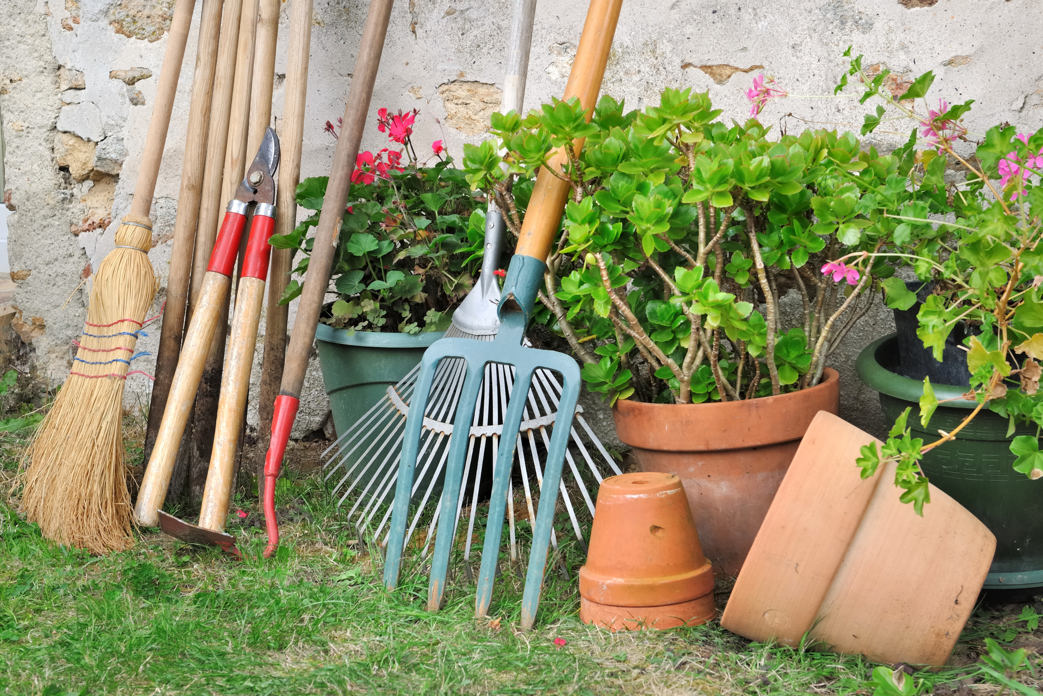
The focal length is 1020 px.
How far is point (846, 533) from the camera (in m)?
1.018
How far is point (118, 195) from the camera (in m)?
1.727
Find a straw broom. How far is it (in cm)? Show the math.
Pixel: (94, 409)
Edges: (66, 543), (135, 215)
Apparent size = sqrt((135 - 66)**2 + (543 - 215)**2) = 335 px
Actual size ~ 44.3 cm
Depth = focal length * actual size / apparent size = 1020 * 44.3 / 335 = 134.9 cm
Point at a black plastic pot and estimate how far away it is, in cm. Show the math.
Pixel: (925, 356)
Edges: (905, 282), (964, 390)
Apparent size = sqrt((964 - 905)**2 + (390 - 282)**2) = 123 px
Actual size ~ 14.6 cm
Depth = focal length * actual size / apparent size = 1020 * 14.6 / 123 = 121.1 cm
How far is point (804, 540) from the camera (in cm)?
102.1
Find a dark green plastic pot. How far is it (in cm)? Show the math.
Pixel: (364, 367)
Edges: (326, 391), (440, 331)
Apparent size = sqrt((440 - 326)**2 + (391 - 331)**2) = 129 px
Actual size ~ 18.2 cm
Depth = focal length * actual size / apparent size = 1020 * 18.2 / 129 = 143.9 cm
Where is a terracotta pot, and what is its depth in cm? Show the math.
Pixel: (859, 560)
Edges: (760, 532), (975, 594)
Apparent size = sqrt((975 - 760)**2 + (594 - 532)**2) = 224 px
Actual size ~ 22.4 cm
Depth = focal length * actual size / apparent size = 1020 * 22.4 / 224 = 102.0 cm
